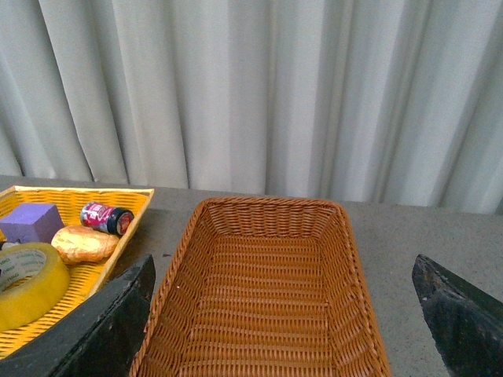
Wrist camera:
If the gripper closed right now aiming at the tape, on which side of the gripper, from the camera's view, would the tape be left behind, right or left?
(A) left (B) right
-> A
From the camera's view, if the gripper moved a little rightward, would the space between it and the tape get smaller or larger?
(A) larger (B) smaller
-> A
